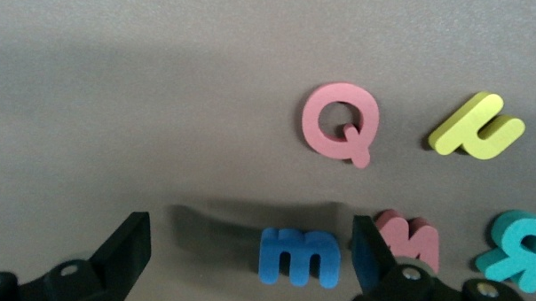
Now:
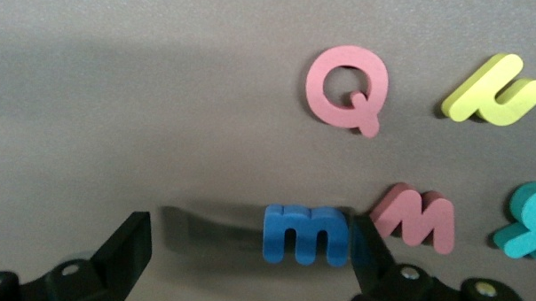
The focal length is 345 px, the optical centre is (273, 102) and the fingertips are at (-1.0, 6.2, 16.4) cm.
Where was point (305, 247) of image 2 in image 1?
[299, 270]
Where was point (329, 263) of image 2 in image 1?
[321, 285]
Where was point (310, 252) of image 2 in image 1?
[303, 275]
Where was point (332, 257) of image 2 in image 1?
[324, 279]
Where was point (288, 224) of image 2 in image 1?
[283, 247]
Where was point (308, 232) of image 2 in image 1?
[302, 255]
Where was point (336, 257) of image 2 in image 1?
[328, 279]
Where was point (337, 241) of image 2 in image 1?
[329, 264]
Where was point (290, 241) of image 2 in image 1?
[284, 264]
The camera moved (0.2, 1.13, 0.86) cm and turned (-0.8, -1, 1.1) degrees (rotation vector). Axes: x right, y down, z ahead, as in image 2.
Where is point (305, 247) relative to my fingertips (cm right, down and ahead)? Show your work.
Match in image 1: (299, 270)
Lens distortion: small
With the camera's turn undone = (299, 270) rotated by (0.8, 1, -1.1) degrees = (308, 264)
Parallax in y = 264 - 247 = 17 px
Pixels from centre = 264 - 102 = 162 px
Depth = (focal length · move down - pixels from centre · move ahead) / parallax = (345 · 1.13 - 162 · 0.86) / 17 = (389.85 - 139.32) / 17 = 250.53 / 17 = 14.7 cm
Right of the camera = (x - centre x) · depth / focal length = (305 - 273) · 14.7 / 345 = 1.4 cm
Down from the camera = (y - centre y) · depth / focal length = (247 - 102) · 14.7 / 345 = 6.2 cm
From the fingertips = (right, down, depth) - fingertips = (1.4, 6.2, 14.7) - (-1.0, 6.2, 16.4) = (2.4, 0.0, -1.7) cm
Between the fingers? maybe
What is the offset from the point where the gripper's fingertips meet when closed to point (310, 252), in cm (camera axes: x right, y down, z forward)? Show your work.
Match in image 1: (303, 275)
Lens distortion: small
With the camera's turn undone = (303, 275) rotated by (0.8, 1, -1.1) degrees = (312, 269)
Parallax in y = 269 - 252 = 17 px
Pixels from centre = 269 - 102 = 167 px
Depth = (focal length · move down - pixels from centre · move ahead) / parallax = (345 · 1.13 - 167 · 0.86) / 17 = (389.85 - 143.62) / 17 = 246.23 / 17 = 14.5 cm
Right of the camera = (x - centre x) · depth / focal length = (310 - 273) · 14.5 / 345 = 1.6 cm
Down from the camera = (y - centre y) · depth / focal length = (252 - 102) · 14.5 / 345 = 6.3 cm
From the fingertips = (right, down, depth) - fingertips = (1.6, 6.3, 14.5) - (-1.0, 6.2, 16.4) = (2.6, 0.1, -1.9) cm
Between the fingers? maybe
